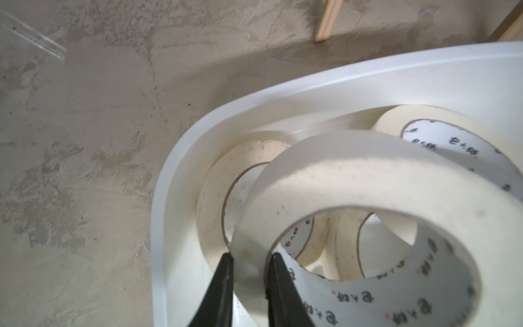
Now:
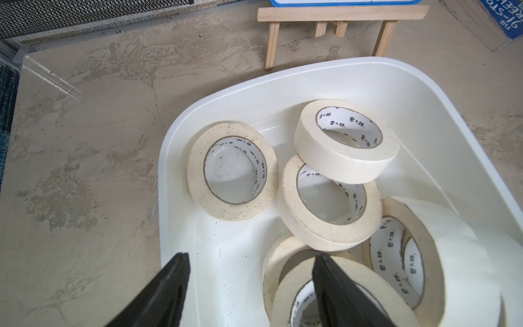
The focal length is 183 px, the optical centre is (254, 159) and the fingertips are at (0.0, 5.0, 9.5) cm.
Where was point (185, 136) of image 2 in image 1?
[196, 160]
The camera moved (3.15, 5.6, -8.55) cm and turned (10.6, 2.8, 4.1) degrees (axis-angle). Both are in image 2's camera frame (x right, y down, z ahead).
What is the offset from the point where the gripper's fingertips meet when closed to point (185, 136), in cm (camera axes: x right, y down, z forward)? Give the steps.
Same point in image 1: (196, 160)
Lens distortion: small
Corrected for the turn = (196, 160) rotated by (-10.6, -2.8, -4.1) degrees = (186, 199)
Disparity in y = 199 - 136 = 63 px
Pixels from centre = 199 - 159 = 40 px
Depth = (focal length · move down - pixels from centre · move ahead) / disparity = (183 · 5.6 - 40 · (-8.55)) / 63 = (1024.8 - (-342)) / 63 = 1366.8 / 63 = 21.7 cm
Right of the camera ≈ -8.0 cm
Down from the camera ≈ -2.4 cm
From the fingertips = (right, down, depth) - fingertips = (-8.0, -2.4, 21.7) - (0.0, 5.0, 9.5) = (-8.0, -7.4, 12.2) cm
Is that point where the fingertips would close? no
